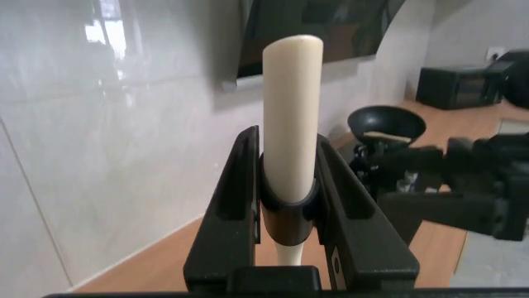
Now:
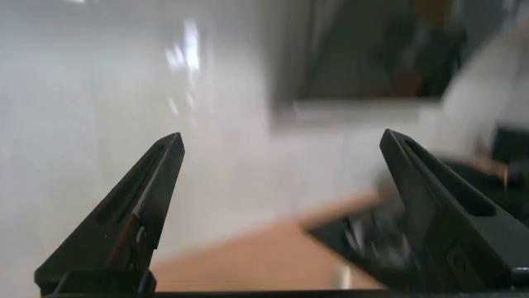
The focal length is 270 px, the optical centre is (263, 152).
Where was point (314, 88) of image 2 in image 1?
[253, 58]
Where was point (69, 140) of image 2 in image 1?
out of view
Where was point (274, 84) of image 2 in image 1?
[209, 57]
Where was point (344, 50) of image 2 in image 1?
[278, 13]
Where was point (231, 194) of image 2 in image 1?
[185, 183]
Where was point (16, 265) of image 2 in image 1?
out of view
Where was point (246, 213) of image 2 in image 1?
[204, 198]
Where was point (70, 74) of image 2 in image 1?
out of view
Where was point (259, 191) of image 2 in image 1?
[213, 174]
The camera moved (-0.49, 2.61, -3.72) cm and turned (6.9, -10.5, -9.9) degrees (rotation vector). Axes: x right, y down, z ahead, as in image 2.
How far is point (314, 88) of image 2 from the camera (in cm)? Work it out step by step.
Same point in image 1: (253, 58)
Lens distortion: small
With the camera's turn undone = (253, 58) rotated by (-6.9, 10.5, 9.9) degrees = (315, 96)
Parallax in y = 96 - 88 = 8 px, too small to triangulate
Depth ≈ 63.1 cm
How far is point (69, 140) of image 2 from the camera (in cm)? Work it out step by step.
Same point in image 1: out of view, so can't triangulate
Depth ≈ 52.4 cm
